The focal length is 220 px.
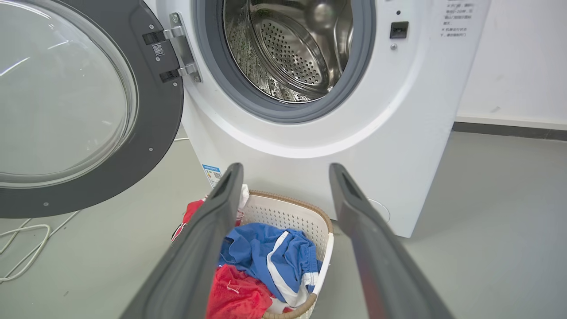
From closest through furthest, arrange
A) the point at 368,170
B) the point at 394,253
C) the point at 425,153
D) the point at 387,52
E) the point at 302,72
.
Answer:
the point at 394,253 < the point at 387,52 < the point at 425,153 < the point at 368,170 < the point at 302,72

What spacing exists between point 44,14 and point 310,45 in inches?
24.96

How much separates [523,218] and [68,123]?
3.462ft

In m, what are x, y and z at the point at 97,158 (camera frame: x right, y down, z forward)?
(-0.358, 0.002, 0.418)

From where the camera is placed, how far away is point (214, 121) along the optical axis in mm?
548

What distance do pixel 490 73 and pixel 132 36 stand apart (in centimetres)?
105.6

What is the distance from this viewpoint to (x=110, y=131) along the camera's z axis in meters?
0.42

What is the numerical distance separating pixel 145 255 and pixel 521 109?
1352 mm

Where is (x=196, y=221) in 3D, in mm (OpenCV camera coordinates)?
(-29, 22, 76)

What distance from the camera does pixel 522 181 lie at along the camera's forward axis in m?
0.64

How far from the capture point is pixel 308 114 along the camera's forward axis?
0.45 m

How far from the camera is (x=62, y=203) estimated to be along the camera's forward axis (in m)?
0.41

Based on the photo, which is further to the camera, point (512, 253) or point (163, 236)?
point (163, 236)

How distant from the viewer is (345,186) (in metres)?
0.09

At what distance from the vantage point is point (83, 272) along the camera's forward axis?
0.61m

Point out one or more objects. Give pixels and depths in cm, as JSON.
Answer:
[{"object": "door", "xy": [151, 133], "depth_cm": 46.7}, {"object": "washing machine", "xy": [411, 133], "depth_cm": 36.7}]

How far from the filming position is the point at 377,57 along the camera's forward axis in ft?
1.11

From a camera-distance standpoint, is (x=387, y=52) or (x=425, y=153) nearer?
(x=387, y=52)
